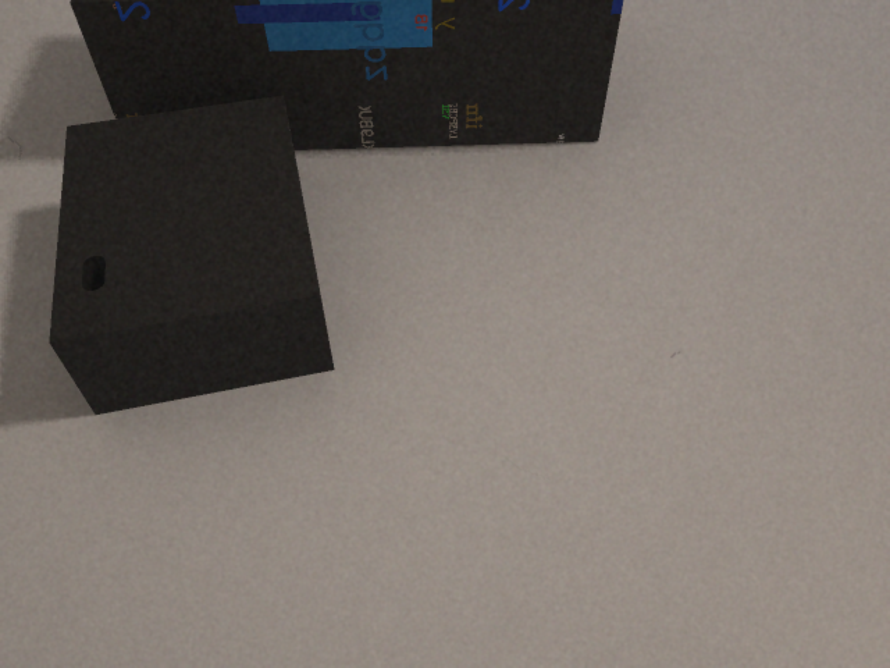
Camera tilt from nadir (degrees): 38
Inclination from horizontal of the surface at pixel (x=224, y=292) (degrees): 0
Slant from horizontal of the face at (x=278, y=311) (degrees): 90
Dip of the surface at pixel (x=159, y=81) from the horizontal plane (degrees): 90
